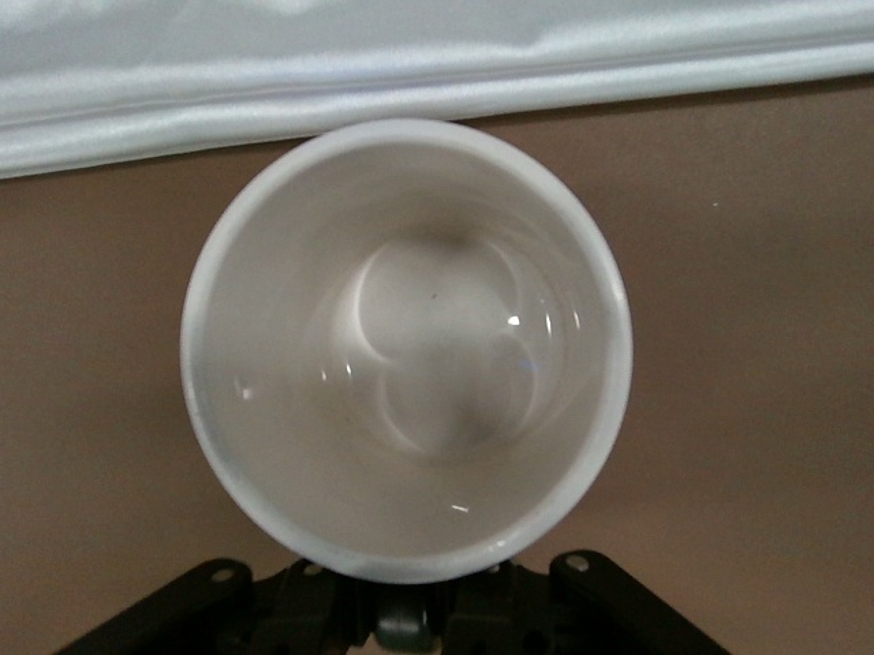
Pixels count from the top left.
teleop here, will the mug at pixel x=406, y=341 fit between the pads at 23 centimeters open? Return a boolean.
true
the depth at the mug at pixel x=406, y=341, in centimeters?
about 19.5 centimeters
